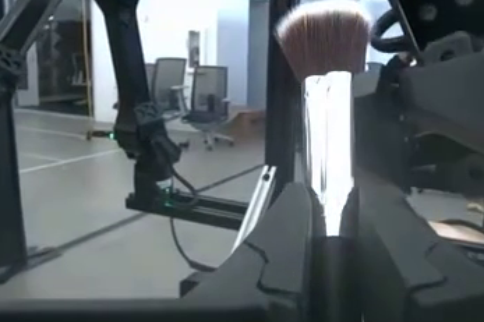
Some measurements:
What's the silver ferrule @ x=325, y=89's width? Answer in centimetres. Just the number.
1.1
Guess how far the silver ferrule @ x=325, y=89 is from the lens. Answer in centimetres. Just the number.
11.5
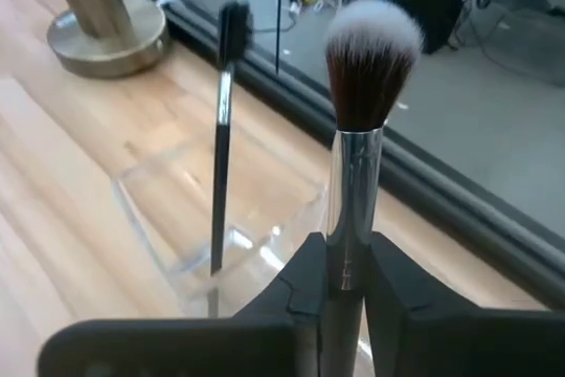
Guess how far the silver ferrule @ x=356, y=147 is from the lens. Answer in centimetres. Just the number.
7.9
